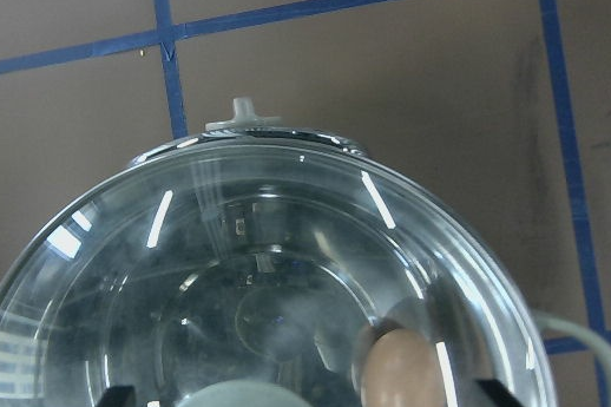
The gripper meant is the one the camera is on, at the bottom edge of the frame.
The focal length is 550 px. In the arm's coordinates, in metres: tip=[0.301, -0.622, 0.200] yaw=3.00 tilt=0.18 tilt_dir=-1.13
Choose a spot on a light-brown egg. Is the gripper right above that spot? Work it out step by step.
Light-brown egg: pixel (402, 393)
Going straight down, the gripper lands at: (306, 308)
Gap right in the image: about 0.049 m
Gap up in the image: about -0.037 m
Image right, in the arm's axes = (cos(yaw), sin(yaw)) = (cos(3.00), sin(3.00)) = (-0.990, 0.141)
Image up, in the arm's axes = (-sin(yaw), cos(yaw)) = (-0.141, -0.990)
Move = gap right * image right + gap up * image up = 0.049 * (-0.990, 0.141) + (-0.037) * (-0.141, -0.990) = (-0.043, 0.044) m
Goal = tip + move = (0.301, -0.622) + (-0.043, 0.044) = (0.258, -0.578) m
Length of the move = sqrt((-0.043)^2 + 0.044^2) = 0.062 m
Lined up (within 0.02 m)? 0.062 >= 0.02, so no
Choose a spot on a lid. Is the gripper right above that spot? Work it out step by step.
Lid: pixel (269, 258)
Going straight down, the gripper lands at: (306, 308)
Gap right in the image: about -0.020 m
Gap up in the image: about 0.029 m
Image right, in the arm's axes = (cos(yaw), sin(yaw)) = (cos(3.00), sin(3.00)) = (-0.990, 0.141)
Image up, in the arm's axes = (-sin(yaw), cos(yaw)) = (-0.141, -0.990)
Move = gap right * image right + gap up * image up = -0.020 * (-0.990, 0.141) + 0.029 * (-0.141, -0.990) = (0.016, -0.032) m
Goal = tip + move = (0.301, -0.622) + (0.016, -0.032) = (0.317, -0.654) m
Length of the move = sqrt(0.016^2 + (-0.032)^2) = 0.036 m
Lined up (within 0.02 m)? 0.036 >= 0.02, so no
